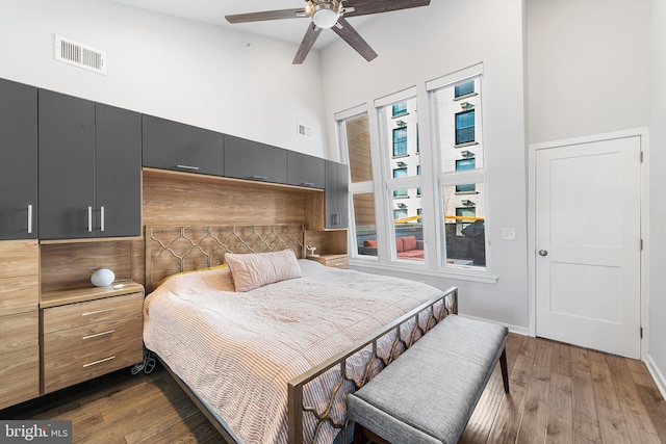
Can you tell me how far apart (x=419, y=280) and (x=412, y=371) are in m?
2.54

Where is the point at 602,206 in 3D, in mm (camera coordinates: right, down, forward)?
(2608, -151, 2691)

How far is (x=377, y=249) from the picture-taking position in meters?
4.40

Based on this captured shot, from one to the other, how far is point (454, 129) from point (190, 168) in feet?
10.2

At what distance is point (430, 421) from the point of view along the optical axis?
1.11m

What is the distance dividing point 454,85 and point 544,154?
52.0 inches

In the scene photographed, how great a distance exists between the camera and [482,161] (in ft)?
11.0

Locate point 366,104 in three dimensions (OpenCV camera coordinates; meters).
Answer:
(0.50, -1.74, 4.11)

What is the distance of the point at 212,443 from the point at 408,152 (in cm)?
375

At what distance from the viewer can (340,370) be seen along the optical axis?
1.32m

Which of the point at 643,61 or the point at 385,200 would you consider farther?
the point at 385,200

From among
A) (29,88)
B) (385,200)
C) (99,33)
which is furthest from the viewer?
(385,200)

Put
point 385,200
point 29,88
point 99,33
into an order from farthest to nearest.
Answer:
point 385,200 → point 99,33 → point 29,88

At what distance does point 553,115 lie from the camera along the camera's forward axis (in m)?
2.93

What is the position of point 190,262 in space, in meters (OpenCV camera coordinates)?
(-1.49, 0.43, 2.91)

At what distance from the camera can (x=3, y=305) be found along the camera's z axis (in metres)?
1.68

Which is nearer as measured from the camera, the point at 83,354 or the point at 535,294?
the point at 83,354

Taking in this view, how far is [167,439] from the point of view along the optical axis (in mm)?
1651

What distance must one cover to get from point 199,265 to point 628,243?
4.20 meters

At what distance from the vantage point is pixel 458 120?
3504mm

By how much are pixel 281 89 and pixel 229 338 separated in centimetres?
349

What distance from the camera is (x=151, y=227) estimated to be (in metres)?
2.64

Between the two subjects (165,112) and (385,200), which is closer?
(165,112)
